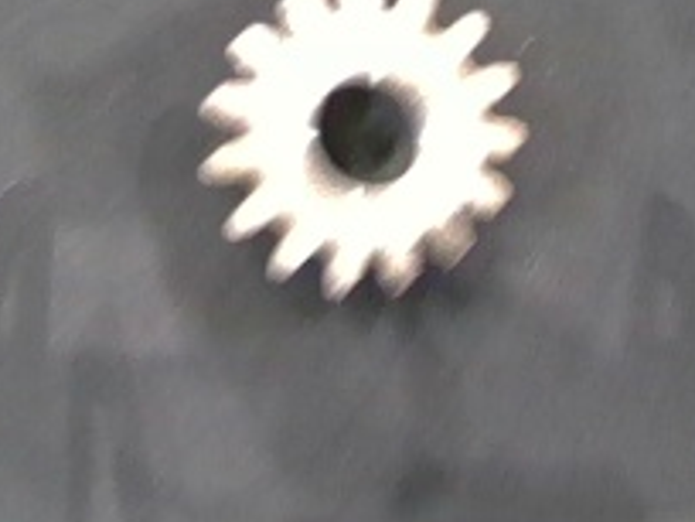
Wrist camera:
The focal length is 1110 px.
Is the spot at pixel (379, 151) at less than 380 mm from the camera?
yes

Is the spot at pixel (151, 158) at less than 400 mm from the camera?
yes

Is the spot at pixel (563, 472) at less than 130 mm from the camera?
no

Is the spot at pixel (652, 175) at less than 100 mm from the camera?
no

Is the spot at pixel (403, 233) at less than 60 mm from the camera?
no

Is the spot at pixel (39, 66) at less than 300 mm from the camera?
yes

For this image, is the spot at pixel (56, 308) less than 200 mm away from the camera?
yes

Please compute the straight-line distance between the spot at pixel (39, 66) and the spot at pixel (56, 308). Tell me briefly.
Approximately 36 mm.

